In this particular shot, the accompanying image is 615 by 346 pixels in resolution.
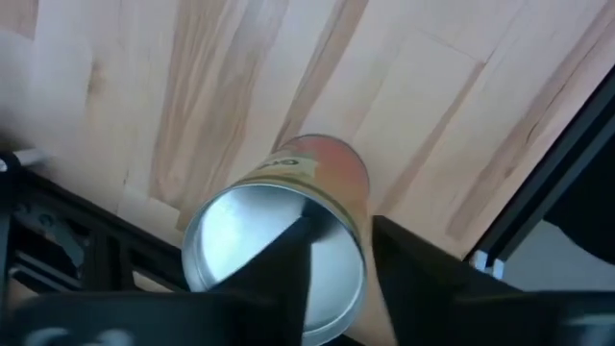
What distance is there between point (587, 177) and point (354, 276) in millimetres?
166

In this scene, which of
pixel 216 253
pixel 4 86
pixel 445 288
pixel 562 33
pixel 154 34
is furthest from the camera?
pixel 4 86

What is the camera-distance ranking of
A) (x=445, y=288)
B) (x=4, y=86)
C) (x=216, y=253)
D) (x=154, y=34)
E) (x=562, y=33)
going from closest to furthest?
(x=445, y=288), (x=216, y=253), (x=562, y=33), (x=154, y=34), (x=4, y=86)

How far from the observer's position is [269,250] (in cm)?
7.8

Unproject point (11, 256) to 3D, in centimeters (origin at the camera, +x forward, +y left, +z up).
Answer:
(22.9, 22.2, -5.9)

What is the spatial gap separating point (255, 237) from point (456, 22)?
0.156 metres

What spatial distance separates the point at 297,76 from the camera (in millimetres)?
187

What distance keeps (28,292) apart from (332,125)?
0.266 meters

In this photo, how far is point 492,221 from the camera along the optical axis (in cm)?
19.3

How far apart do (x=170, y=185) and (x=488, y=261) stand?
0.710 feet

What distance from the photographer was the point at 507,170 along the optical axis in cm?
18.4

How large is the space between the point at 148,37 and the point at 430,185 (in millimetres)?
198

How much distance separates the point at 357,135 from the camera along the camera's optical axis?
19.1 cm

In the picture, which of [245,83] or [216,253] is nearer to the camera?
[216,253]

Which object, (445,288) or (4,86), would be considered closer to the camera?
(445,288)

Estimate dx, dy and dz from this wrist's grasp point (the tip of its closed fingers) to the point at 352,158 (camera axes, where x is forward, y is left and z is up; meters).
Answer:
(0.064, -0.013, 0.029)

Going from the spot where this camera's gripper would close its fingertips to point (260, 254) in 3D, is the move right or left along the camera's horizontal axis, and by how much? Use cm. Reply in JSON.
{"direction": "left", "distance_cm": 2.2}

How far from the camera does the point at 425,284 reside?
0.217 ft

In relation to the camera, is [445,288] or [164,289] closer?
[445,288]

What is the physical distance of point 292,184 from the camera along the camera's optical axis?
0.304 ft

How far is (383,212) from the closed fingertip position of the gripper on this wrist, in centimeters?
10.0

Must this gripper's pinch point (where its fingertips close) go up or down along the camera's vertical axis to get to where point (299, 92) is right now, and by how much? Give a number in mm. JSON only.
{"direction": "up", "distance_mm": 70}

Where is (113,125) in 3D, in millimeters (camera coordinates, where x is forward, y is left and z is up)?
(211, 135, 35)

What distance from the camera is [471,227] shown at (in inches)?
7.73

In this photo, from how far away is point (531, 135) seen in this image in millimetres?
177

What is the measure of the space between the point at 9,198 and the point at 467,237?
309 millimetres

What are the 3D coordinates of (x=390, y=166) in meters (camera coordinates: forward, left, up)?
(0.194, -0.050, 0.006)
